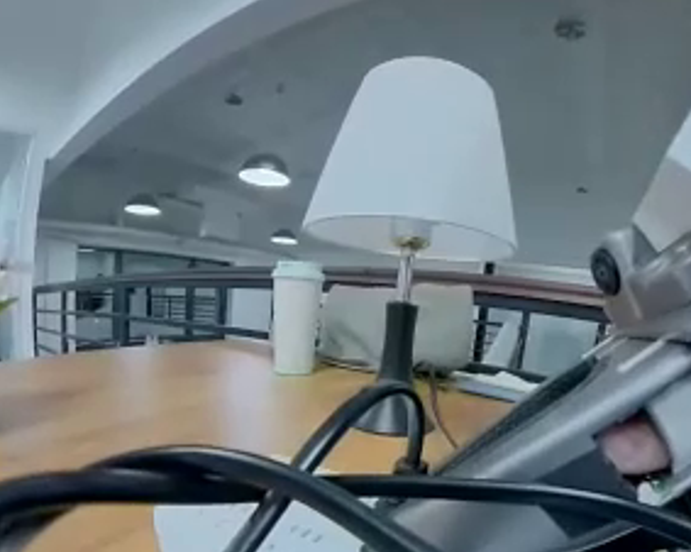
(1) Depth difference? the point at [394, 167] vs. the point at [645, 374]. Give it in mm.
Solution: about 235 millimetres
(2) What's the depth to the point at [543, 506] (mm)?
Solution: about 74 millimetres
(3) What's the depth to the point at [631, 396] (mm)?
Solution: about 74 millimetres
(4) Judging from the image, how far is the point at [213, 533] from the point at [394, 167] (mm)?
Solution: about 278 millimetres
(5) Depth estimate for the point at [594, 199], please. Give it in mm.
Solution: about 4515 millimetres
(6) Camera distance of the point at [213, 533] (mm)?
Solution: about 133 millimetres
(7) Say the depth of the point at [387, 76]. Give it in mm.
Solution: about 349 millimetres
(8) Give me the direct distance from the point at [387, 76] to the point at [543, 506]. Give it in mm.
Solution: about 368 millimetres
